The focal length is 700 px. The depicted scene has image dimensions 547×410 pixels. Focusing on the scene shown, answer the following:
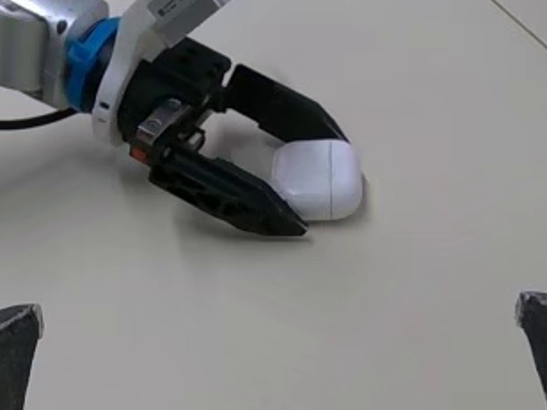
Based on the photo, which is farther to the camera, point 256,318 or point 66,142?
point 66,142

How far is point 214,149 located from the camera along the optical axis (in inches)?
15.60

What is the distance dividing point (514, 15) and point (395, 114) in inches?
6.06

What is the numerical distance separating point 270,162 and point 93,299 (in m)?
0.129

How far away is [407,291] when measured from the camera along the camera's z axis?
0.976 ft

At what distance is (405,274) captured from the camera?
1.002 feet

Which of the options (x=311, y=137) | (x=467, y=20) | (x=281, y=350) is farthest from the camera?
(x=467, y=20)

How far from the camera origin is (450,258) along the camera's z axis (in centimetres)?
31.2

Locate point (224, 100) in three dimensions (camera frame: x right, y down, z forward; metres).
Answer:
(-0.027, -0.056, 0.376)

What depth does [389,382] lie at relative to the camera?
25.9cm

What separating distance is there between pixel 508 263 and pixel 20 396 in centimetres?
25.5

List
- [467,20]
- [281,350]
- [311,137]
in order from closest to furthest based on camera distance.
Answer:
[281,350], [311,137], [467,20]

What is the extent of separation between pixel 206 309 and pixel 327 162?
0.103 metres

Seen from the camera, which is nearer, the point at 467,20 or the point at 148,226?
the point at 148,226

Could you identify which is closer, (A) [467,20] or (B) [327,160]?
(B) [327,160]

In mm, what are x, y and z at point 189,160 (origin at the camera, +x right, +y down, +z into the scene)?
(-40, -21, 328)

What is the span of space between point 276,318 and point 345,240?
0.190 ft

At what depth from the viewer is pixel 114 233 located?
34.2 centimetres

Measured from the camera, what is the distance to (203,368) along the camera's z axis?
270 millimetres

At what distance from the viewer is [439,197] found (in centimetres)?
34.6

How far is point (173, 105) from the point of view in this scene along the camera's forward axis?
328 mm

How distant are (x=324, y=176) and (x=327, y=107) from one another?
89mm

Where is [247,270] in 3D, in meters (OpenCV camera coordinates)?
(-0.012, 0.030, 0.314)
